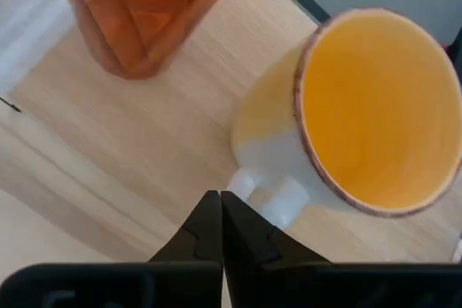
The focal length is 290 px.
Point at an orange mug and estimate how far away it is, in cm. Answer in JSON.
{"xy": [349, 130], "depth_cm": 15.9}
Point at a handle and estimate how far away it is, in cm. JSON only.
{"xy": [280, 209], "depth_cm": 12.5}
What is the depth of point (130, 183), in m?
0.187
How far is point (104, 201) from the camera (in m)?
0.339
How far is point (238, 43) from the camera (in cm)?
21.1
